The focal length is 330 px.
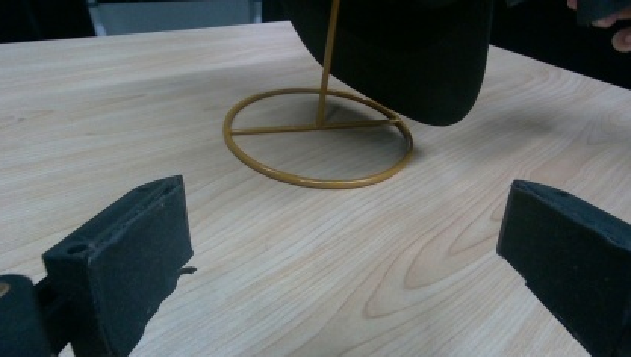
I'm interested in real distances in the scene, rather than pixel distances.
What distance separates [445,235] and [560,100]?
0.322m

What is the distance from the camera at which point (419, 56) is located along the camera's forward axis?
0.199m

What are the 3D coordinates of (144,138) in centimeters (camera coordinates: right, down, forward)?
(-13.0, -3.0, 24.7)

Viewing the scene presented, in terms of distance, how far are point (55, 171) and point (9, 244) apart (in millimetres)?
60

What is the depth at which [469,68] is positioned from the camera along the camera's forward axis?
0.628 ft

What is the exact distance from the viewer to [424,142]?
283mm

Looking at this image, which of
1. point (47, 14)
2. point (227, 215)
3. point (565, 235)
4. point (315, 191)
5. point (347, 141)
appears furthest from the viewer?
point (47, 14)

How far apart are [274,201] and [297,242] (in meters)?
0.036

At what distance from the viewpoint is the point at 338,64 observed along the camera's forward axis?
26.7 centimetres

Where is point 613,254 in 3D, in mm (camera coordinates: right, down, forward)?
(53, 14, 58)

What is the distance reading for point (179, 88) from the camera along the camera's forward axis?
1.056ft

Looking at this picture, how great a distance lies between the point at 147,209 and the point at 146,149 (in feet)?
0.608

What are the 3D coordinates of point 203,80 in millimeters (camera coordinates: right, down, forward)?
(-117, -102, 340)

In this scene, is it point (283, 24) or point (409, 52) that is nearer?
point (409, 52)

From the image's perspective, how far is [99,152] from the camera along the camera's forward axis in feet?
0.748

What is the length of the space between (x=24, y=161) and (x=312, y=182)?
0.191 metres

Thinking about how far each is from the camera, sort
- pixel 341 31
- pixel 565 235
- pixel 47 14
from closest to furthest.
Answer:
1. pixel 565 235
2. pixel 341 31
3. pixel 47 14

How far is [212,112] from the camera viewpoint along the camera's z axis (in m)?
0.288

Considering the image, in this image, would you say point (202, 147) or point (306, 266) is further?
point (202, 147)

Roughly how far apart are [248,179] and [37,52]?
33.3cm

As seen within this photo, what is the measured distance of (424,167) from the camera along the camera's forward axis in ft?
0.830

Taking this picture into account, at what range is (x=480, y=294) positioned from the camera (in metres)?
0.166

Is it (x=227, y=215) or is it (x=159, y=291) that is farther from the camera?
(x=227, y=215)
